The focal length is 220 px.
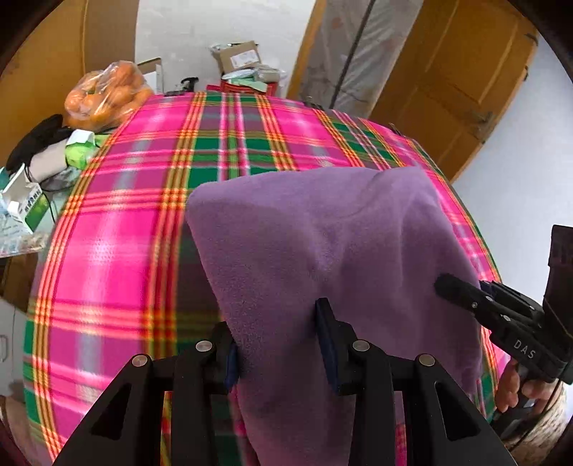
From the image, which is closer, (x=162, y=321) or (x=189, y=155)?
(x=162, y=321)

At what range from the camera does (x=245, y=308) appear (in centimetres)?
10.4

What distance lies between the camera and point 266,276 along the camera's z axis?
115mm

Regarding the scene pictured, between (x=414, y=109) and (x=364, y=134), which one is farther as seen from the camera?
(x=414, y=109)

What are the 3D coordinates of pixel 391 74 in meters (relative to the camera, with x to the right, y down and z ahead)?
(0.812, -1.319, 1.169)

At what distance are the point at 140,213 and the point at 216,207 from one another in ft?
0.42

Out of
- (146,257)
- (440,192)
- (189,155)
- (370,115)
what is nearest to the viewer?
(146,257)

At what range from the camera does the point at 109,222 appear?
0.593ft

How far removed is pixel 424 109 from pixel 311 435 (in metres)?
1.53

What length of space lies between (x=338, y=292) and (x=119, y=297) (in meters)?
0.18

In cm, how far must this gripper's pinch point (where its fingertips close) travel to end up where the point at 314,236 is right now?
4.6

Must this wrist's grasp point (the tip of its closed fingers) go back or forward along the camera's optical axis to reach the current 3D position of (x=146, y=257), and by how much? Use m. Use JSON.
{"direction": "forward", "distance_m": 0.044}

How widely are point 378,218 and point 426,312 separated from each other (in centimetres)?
8.4

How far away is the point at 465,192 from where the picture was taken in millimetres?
871

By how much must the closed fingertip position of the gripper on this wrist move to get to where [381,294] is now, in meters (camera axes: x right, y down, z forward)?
(0.065, -0.002, 0.008)

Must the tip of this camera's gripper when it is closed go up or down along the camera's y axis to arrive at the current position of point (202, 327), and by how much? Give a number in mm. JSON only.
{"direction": "down", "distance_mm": 28}

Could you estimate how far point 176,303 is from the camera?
16.2 cm

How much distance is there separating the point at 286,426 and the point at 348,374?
5.5 cm

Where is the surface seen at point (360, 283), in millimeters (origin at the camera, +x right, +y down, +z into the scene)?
(49, 24, 137)

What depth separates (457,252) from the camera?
0.15m

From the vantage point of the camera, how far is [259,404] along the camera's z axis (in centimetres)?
8.9

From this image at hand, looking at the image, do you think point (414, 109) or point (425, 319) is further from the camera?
point (414, 109)

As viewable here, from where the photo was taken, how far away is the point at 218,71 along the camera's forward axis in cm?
90.2

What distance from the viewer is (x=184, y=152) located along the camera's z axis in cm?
26.0

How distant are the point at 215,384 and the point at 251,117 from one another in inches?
15.91

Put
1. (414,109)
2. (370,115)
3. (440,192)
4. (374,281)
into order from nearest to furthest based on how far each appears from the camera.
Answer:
(374,281)
(440,192)
(414,109)
(370,115)

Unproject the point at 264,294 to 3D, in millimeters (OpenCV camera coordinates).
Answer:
(-11, 24, 109)
